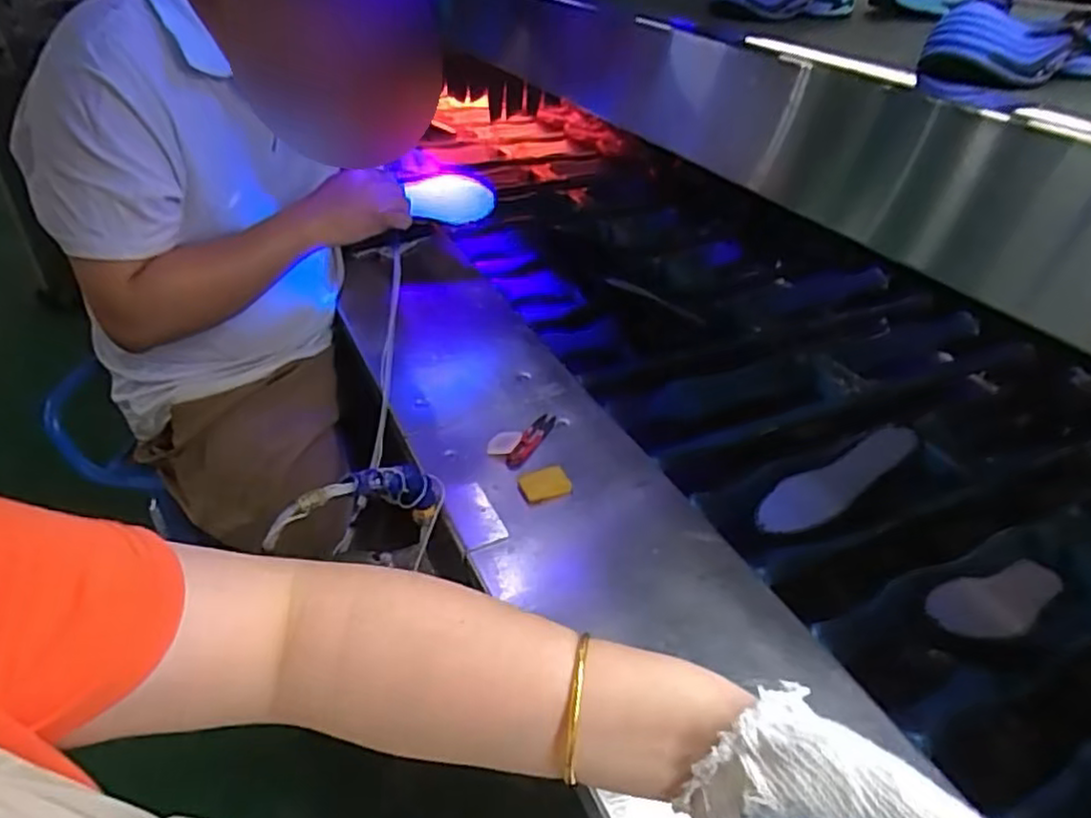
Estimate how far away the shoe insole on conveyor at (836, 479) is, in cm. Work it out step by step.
Edge pixels: (756, 526), (918, 442)
Real size ~ 20.5 cm
Apparent size = sqrt((918 - 756)**2 + (526 - 442)**2) = 182 px
Focal length ~ 690 px
Depth = focal length * real size / apparent size = 690 * 20.5 / 182 = 77.7 cm
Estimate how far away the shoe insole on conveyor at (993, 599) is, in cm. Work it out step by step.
Edge pixels: (931, 618), (1061, 580)
Real size ~ 12.1 cm
Apparent size = sqrt((1061 - 931)**2 + (618 - 580)**2) = 135 px
Depth = focal length * real size / apparent size = 690 * 12.1 / 135 = 61.8 cm
